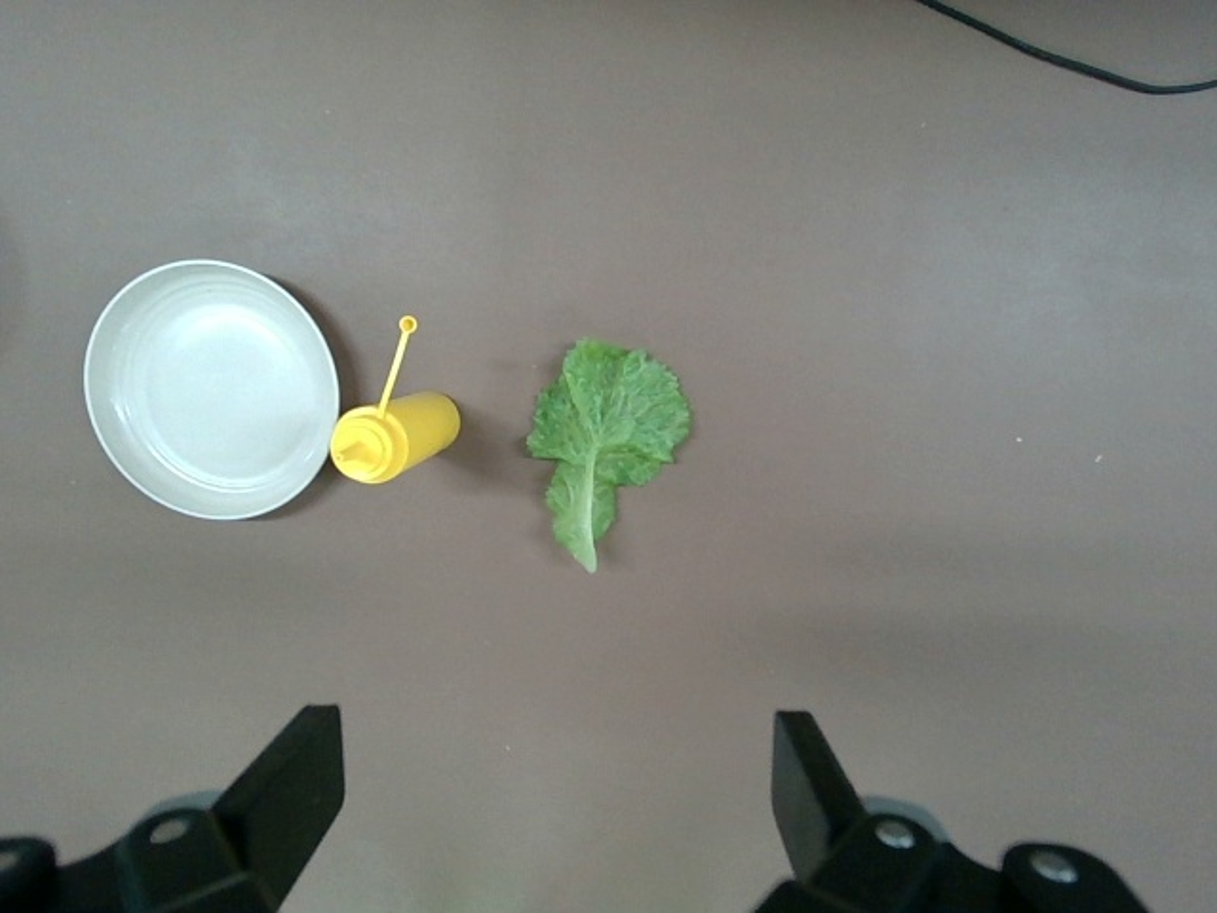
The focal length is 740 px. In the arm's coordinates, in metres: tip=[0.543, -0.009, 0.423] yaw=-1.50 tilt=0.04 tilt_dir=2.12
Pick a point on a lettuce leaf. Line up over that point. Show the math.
Lettuce leaf: at (615, 417)
Where the gripper would land: (612, 466)
Error right in the picture ~ 0.003 m
Error up in the picture ~ 0.039 m
Picture right, in the arm's axes = (cos(yaw), sin(yaw)) = (cos(-1.50), sin(-1.50)) = (0.071, -0.997)
Picture up, in the arm's axes = (-sin(yaw), cos(yaw)) = (0.997, 0.071)
Move = error right * picture right + error up * picture up = 0.003 * (0.071, -0.997) + 0.039 * (0.997, 0.071) = (0.039, 0.000) m
New position = tip + move = (0.543, -0.009) + (0.039, 0.000) = (0.582, -0.009) m
Length of the move = sqrt(0.039**2 + 0.000**2) = 0.039 m
Already lined up (within 0.02 m)? 0.039 >= 0.02, so no
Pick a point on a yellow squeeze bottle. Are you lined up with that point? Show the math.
Yellow squeeze bottle: at (386, 438)
Where the gripper would land: (612, 466)
Error right in the picture ~ -0.130 m
Error up in the picture ~ 0.037 m
Picture right, in the arm's axes = (cos(yaw), sin(yaw)) = (cos(-1.50), sin(-1.50)) = (0.071, -0.997)
Picture up, in the arm's axes = (-sin(yaw), cos(yaw)) = (0.997, 0.071)
Move = error right * picture right + error up * picture up = -0.130 * (0.071, -0.997) + 0.037 * (0.997, 0.071) = (0.028, 0.132) m
New position = tip + move = (0.543, -0.009) + (0.028, 0.132) = (0.571, 0.123) m
Length of the move = sqrt(0.028**2 + 0.132**2) = 0.135 m
Lined up (within 0.02 m)? 0.135 >= 0.02, so no
